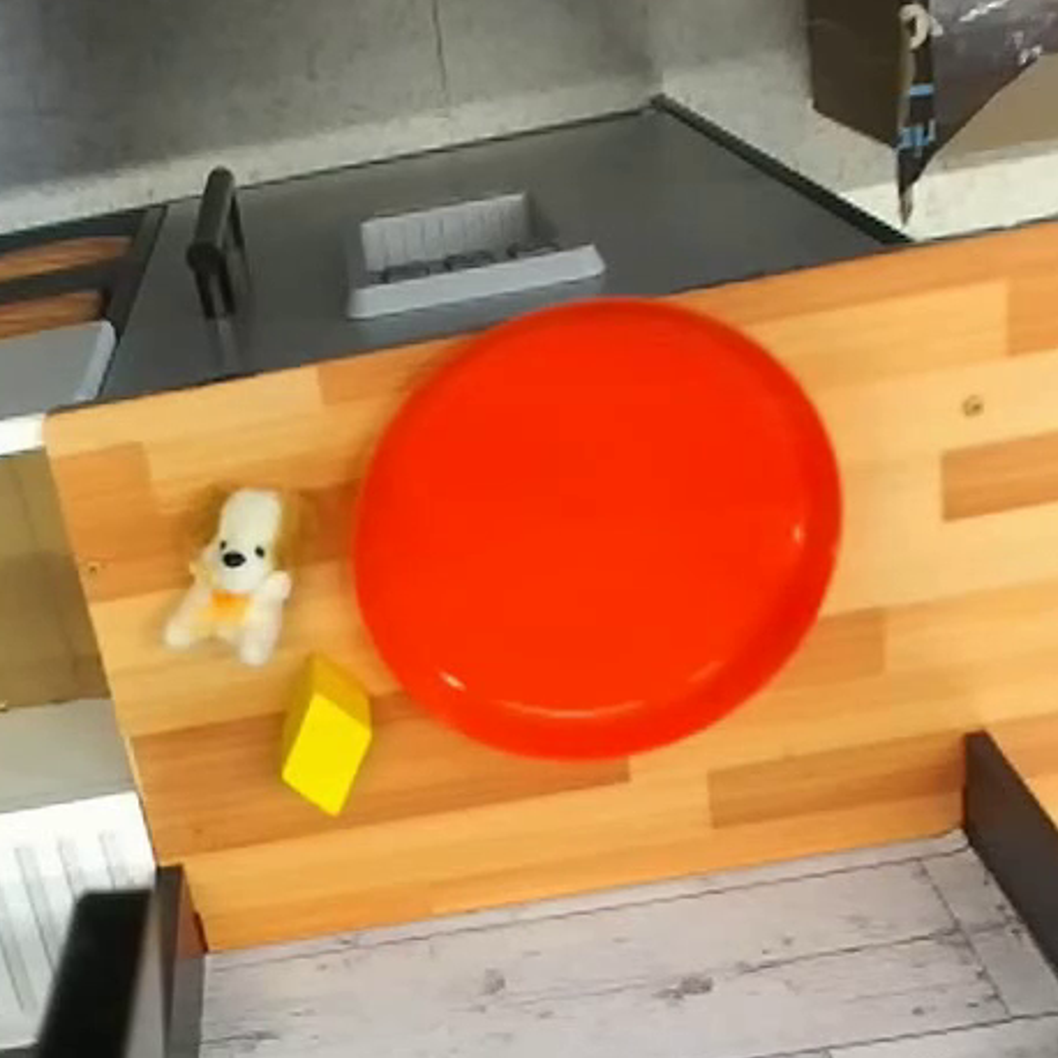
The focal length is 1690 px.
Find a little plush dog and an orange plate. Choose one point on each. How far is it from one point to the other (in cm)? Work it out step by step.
Little plush dog: at (239, 590), depth ≈ 63.2 cm
Orange plate: at (599, 497), depth ≈ 63.3 cm
Offset across the image ≈ 13.9 cm
Depth offset = 63.3 - 63.2 = 0.1 cm
Straight-line distance = sqrt(offset across the image^2 + depth offset^2) = sqrt(13.9^2 + 0.1^2) = 13.9 cm
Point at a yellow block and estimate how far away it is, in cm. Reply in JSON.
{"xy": [322, 747], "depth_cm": 63.8}
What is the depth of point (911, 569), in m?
0.65
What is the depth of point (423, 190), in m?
0.94
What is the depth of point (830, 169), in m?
1.14
